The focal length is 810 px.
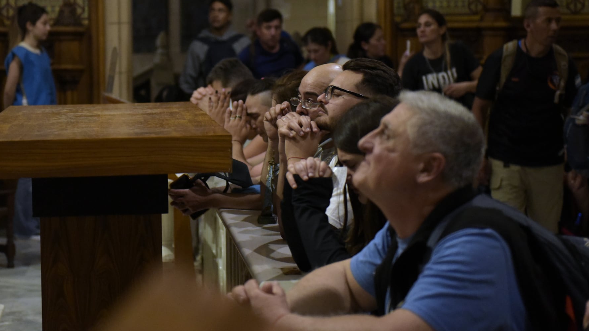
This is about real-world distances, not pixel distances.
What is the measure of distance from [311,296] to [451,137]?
479mm

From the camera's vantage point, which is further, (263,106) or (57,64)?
(57,64)

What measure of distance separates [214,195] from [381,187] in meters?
1.59

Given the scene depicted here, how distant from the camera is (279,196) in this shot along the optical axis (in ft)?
8.36

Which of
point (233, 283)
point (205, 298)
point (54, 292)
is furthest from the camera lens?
point (233, 283)

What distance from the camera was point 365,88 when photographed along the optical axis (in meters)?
2.40

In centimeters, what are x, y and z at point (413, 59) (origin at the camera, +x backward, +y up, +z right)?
(-539, 70, 79)

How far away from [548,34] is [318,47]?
76.3 inches

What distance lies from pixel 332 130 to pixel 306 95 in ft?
0.97

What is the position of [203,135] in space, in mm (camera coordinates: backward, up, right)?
(-1665, 61, -186)

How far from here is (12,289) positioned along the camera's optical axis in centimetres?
495

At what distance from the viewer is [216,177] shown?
12.6 feet

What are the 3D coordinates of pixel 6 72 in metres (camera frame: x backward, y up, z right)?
(-6.55, 0.75, -2.33)

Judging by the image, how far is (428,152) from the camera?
1.37m

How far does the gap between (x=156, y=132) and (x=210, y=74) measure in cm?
305

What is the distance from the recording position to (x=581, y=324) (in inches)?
52.3

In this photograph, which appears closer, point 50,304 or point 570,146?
point 50,304

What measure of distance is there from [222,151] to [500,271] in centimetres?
64

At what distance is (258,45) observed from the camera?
649 centimetres

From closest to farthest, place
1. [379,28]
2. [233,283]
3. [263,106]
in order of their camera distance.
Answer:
[233,283], [263,106], [379,28]

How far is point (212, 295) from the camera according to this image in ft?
3.51

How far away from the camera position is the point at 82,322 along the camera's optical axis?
183 centimetres

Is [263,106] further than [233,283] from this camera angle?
Yes
